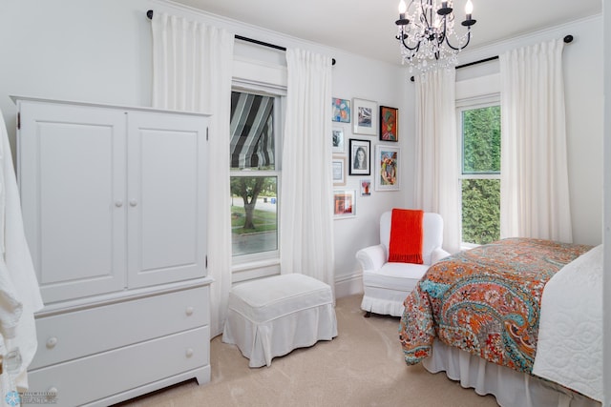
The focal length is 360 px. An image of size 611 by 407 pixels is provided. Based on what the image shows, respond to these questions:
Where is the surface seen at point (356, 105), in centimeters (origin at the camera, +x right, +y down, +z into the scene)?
(56, -108, 398)

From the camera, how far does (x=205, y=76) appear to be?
288cm

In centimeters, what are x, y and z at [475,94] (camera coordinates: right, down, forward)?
(175, -112, 373)

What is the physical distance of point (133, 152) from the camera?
6.78 feet

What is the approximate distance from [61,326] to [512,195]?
3.64 meters

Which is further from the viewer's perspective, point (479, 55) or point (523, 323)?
point (479, 55)

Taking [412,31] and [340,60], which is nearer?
[412,31]

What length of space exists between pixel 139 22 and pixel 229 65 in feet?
2.30

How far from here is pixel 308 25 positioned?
10.5 ft

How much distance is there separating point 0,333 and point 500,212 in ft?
12.3

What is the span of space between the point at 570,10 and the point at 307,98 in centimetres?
224

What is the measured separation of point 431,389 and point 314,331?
35.8 inches

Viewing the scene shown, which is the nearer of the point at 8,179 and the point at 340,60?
the point at 8,179

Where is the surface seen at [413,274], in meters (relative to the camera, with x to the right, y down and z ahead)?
(0.97, 0.64, 3.25)

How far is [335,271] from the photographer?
3.91 meters

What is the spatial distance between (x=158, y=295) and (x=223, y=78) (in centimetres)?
179

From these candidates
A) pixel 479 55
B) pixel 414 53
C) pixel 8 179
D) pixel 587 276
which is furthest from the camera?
pixel 479 55

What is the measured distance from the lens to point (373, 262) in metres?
3.41

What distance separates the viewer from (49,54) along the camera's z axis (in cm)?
234

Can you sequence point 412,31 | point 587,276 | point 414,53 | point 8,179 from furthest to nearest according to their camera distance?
1. point 412,31
2. point 414,53
3. point 587,276
4. point 8,179

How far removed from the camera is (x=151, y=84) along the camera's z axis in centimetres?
271

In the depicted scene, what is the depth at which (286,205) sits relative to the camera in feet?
11.1

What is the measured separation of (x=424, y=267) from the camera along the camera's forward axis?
3.46 metres
